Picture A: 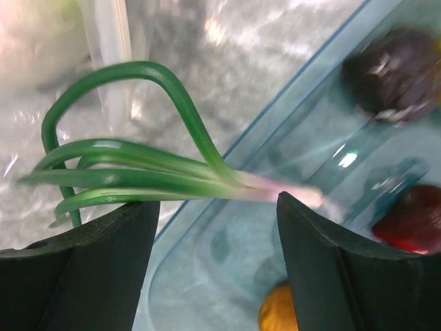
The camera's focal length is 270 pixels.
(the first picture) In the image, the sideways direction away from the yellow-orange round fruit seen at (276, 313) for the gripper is left.
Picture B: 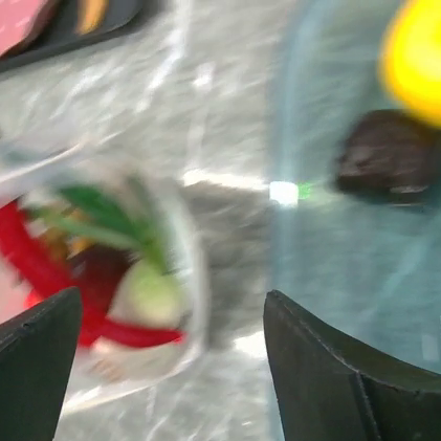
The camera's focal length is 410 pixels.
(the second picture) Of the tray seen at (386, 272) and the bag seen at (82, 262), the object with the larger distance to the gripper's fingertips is the tray.
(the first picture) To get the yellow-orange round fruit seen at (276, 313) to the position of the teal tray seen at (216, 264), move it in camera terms 2 in left, 1 in up and 1 in forward.
